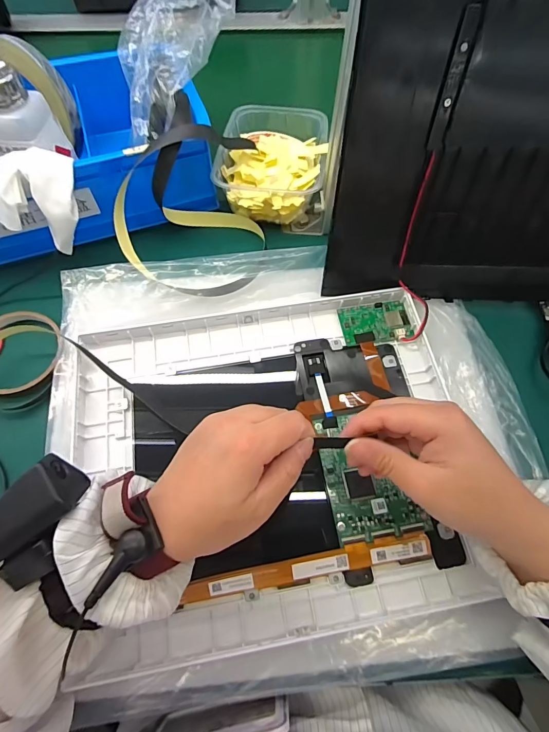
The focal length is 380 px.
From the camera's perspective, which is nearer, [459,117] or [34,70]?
[459,117]

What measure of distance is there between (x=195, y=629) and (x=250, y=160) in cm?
43.3

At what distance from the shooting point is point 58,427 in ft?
1.061

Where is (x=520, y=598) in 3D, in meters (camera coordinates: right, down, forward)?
(0.140, 0.132, 0.216)

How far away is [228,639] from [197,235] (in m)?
0.369

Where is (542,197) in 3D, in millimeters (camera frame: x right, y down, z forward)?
(211, -133, 301)

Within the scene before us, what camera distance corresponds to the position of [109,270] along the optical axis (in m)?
0.360

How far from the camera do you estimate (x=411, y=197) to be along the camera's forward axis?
11.90 inches

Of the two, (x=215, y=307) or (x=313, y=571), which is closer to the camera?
(x=313, y=571)

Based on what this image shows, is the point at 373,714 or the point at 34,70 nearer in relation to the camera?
the point at 373,714

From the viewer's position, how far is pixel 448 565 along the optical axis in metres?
0.273

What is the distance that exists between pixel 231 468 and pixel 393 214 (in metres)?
0.241

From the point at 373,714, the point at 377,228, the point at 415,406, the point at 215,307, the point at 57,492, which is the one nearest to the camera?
the point at 57,492

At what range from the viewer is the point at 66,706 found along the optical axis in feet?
0.768

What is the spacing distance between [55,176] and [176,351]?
0.591 feet

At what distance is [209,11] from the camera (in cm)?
38.5

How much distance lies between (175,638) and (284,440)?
0.163m

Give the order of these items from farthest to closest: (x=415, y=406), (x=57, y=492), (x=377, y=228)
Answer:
(x=377, y=228) > (x=415, y=406) > (x=57, y=492)

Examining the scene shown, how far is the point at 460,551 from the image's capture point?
0.273 meters

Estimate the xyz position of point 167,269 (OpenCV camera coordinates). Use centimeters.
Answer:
(-10.0, -9.1, 35.9)

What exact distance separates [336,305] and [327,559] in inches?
8.40

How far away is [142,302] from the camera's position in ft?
1.169

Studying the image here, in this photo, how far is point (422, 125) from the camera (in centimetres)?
26.2
